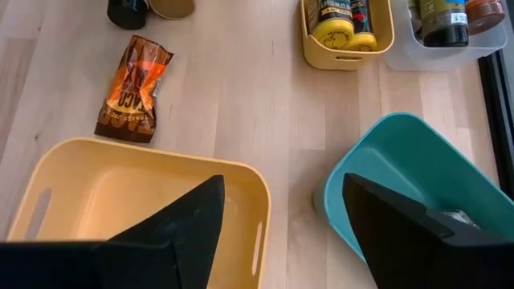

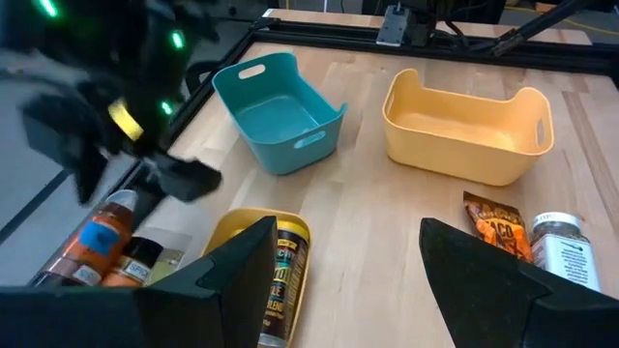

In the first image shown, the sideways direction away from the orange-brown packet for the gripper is right.
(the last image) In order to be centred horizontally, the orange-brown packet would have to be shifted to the left.
